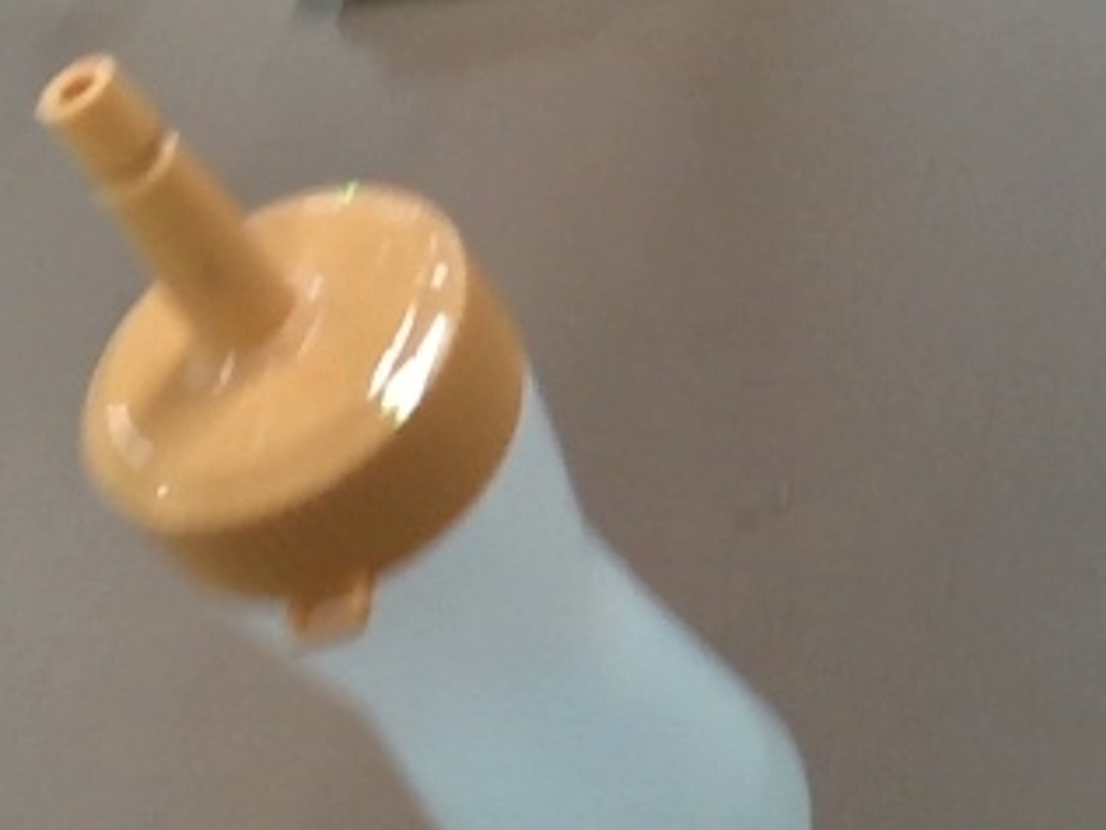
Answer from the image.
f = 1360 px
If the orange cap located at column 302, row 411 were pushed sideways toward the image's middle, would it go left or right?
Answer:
Right.
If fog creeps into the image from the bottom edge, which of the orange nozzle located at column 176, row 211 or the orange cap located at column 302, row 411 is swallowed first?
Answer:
The orange cap.
